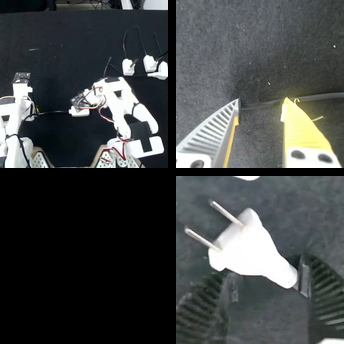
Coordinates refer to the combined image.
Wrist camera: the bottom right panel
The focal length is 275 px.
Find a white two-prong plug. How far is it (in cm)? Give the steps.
Pixel: (249, 247)
Endpoints: (218, 270), (267, 231)
Size in pixels = √((267 - 218)² + (270 - 231)²) = 63 px
Real size ≈ 2.5 cm
Depth = focal length × real size / size in pixels = 275 × 2.5 / 63 = 10.9 cm
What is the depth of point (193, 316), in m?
0.091
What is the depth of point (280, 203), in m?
0.102
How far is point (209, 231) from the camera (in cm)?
10.3
